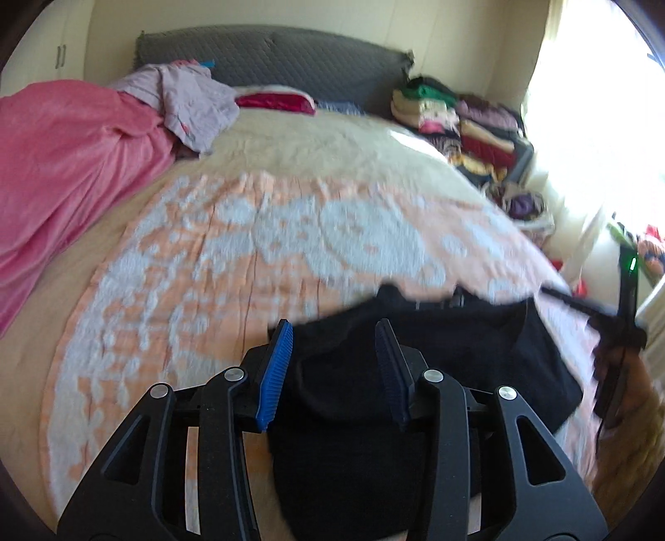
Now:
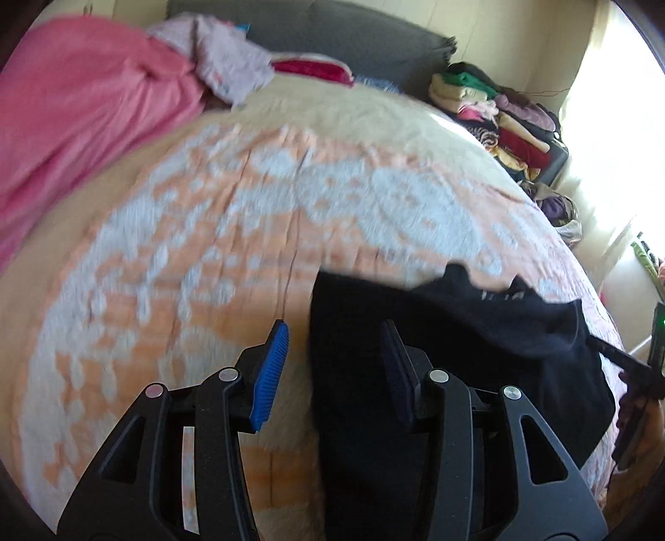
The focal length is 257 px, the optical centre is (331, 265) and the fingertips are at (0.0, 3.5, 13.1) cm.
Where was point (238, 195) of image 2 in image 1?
[207, 245]
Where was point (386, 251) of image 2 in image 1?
[327, 279]
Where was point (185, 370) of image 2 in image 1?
[178, 380]
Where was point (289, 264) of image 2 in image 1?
[247, 298]
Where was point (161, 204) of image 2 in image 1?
[147, 256]
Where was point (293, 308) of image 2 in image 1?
[251, 331]
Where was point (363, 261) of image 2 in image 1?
[306, 290]
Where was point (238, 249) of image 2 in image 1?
[209, 290]
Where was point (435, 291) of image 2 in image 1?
[367, 309]
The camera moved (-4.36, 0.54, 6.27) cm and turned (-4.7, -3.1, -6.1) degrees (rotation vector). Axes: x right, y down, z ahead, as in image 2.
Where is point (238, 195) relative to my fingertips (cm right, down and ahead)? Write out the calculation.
Same point in image 1: (207, 245)
Lens distortion: too large to triangulate
Estimated depth ≈ 26.7 cm
Right of the camera ≈ -10.4 cm
Down from the camera ≈ -7.8 cm
From the fingertips = (right, down, depth) − fingertips = (-10.4, -7.8, 26.7) − (0.0, 3.5, 13.1) = (-10.4, -11.3, 13.6) cm
Would closing now pinch that exact spot? no
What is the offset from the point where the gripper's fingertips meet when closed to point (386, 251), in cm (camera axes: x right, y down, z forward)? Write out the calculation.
Same point in image 1: (327, 279)
Lens distortion: small
Without the rotation = (327, 279) rotated by (4.7, 3.1, 6.1) degrees = (341, 258)
Disparity in x = 341 − 386 = -45 px
Pixels from centre = 341 − 331 = 10 px
Depth = (focal length × move right − pixels from centre × move ahead) ÷ disparity = (257 × (-4.36) − 10 × 6.27) ÷ (-45) = (-1120.52 − 62.7) ÷ (-45) = -1183.22 ÷ (-45) = 26.3 cm
Right of the camera = (x − centre x) × depth ÷ focal length = (386 − 331) × 26.3 ÷ 257 = 5.6 cm
Down from the camera = (y − centre y) × depth ÷ focal length = (251 − 265) × 26.3 ÷ 257 = -1.4 cm
From the fingertips = (right, down, depth) − fingertips = (5.6, -1.4, 26.3) − (0.0, 3.5, 13.1) = (5.6, -4.9, 13.2) cm
Would closing now pinch that exact spot? no
